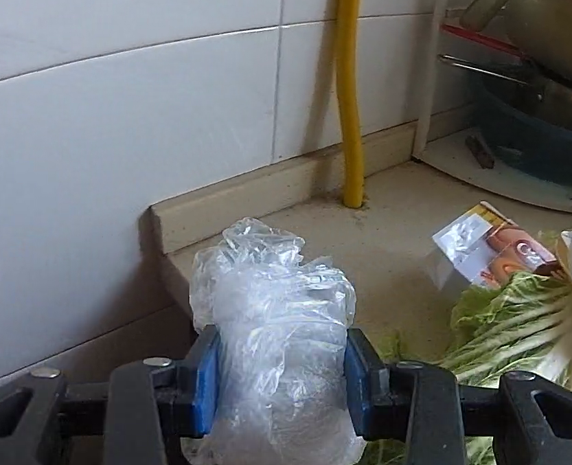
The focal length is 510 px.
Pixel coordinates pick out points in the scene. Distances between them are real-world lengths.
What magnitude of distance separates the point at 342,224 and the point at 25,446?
396 millimetres

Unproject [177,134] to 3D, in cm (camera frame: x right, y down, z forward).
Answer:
(-7.8, -7.0, 35.9)

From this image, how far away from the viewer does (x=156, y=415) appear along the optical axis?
79mm

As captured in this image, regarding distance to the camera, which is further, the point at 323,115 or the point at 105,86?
the point at 323,115

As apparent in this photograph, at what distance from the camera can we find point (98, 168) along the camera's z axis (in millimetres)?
329

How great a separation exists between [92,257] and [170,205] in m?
0.071

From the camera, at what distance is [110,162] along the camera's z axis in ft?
1.097

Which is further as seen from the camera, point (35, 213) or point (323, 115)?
point (323, 115)

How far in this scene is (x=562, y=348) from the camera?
28.5 centimetres

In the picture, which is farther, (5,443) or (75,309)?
(75,309)

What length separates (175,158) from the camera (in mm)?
368

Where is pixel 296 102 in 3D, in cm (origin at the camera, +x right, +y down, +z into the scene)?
(0.9, -10.8, 42.0)

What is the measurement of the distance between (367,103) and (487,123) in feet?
0.521

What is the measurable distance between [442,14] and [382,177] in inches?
6.98

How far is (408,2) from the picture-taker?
17.40 inches

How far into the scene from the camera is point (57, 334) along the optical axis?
1.227 ft

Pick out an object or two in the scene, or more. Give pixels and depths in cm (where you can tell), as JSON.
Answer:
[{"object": "crumpled clear plastic bag", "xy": [276, 348]}, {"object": "countertop", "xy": [403, 238], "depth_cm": 43.9}]

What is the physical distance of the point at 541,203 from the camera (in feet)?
1.604
